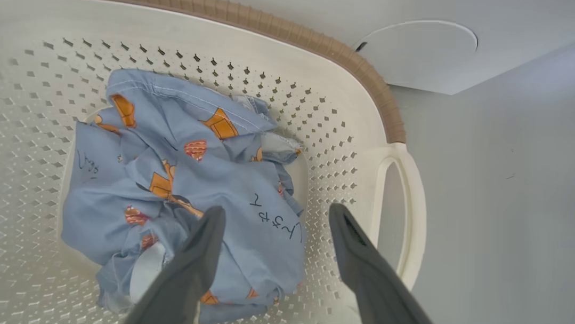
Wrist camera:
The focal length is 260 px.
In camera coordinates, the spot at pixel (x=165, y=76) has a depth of 8.1 inches.
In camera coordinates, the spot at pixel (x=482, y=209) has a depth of 13.2 inches.
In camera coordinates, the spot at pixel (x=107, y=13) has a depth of 5.9 inches.
